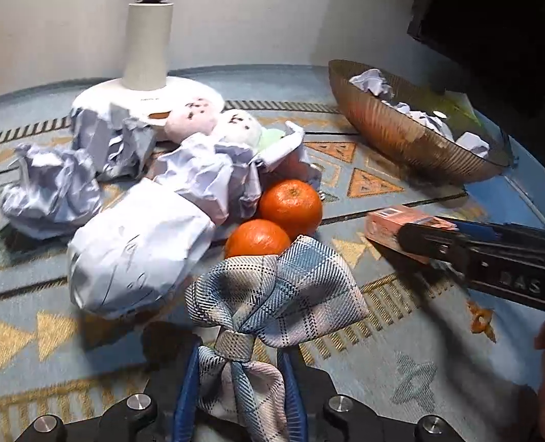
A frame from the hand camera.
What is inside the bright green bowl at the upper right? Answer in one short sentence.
The bowl is brownish, not bright green, and it holds crumpled paper.
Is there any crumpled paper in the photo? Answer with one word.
Yes
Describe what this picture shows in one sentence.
A robot gripper is at a plaid fabric bow on a patterned cloth, with crumpled paper, two orange fruits, speckled egg-like objects and a brownish bowl holding more crumpled paper nearby.
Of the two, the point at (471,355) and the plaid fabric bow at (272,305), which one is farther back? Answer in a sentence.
That would be the point at (471,355).
